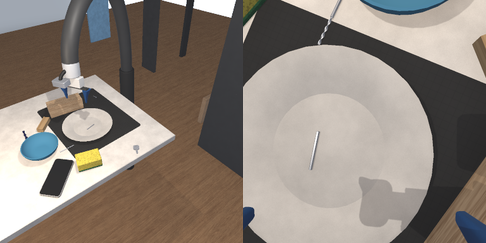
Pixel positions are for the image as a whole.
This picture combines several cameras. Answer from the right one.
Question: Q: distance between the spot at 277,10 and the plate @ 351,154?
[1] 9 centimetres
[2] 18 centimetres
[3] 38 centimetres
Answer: 2

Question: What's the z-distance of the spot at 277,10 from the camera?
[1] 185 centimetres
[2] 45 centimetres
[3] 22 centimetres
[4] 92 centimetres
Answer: 3

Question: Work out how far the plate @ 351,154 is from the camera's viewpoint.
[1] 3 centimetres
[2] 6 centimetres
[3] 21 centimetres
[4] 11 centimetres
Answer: 3

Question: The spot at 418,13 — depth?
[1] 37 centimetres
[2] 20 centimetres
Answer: 2

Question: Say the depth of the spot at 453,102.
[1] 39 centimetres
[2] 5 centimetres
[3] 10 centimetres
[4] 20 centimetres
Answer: 4

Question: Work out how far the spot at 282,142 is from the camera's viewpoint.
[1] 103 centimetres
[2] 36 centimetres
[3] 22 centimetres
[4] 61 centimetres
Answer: 3

